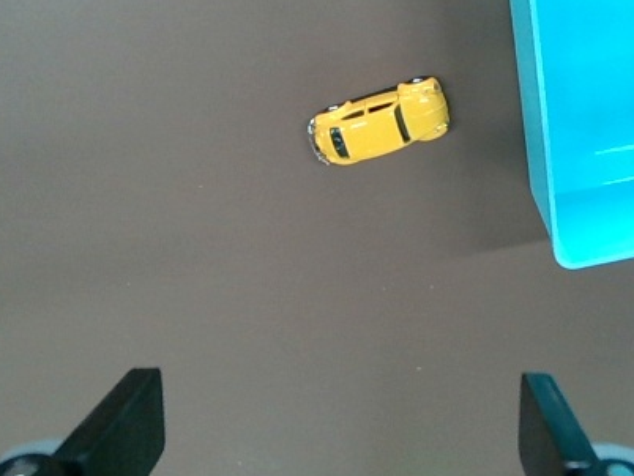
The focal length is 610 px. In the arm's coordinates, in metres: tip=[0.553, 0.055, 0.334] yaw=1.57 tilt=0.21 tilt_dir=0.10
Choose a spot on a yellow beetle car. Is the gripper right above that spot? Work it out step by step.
Yellow beetle car: at (377, 123)
Where the gripper would land: (358, 109)
Gap right in the picture ≈ 0.014 m
Gap up in the picture ≈ -0.009 m
Picture right, in the arm's axes = (cos(yaw), sin(yaw)) = (cos(1.57), sin(1.57)) = (0.001, 1.000)
Picture up, in the arm's axes = (-sin(yaw), cos(yaw)) = (-1.000, 0.001)
Move = gap right × picture right + gap up × picture up = 0.014 × (0.001, 1.000) + (-0.009) × (-1.000, 0.001) = (0.009, 0.014) m
New position = tip + move = (0.553, 0.055) + (0.009, 0.014) = (0.562, 0.069) m
Length of the move = √(0.009² + 0.014²) = 0.017 m
Lined up (within 0.02 m)? 0.017 < 0.02, so yes
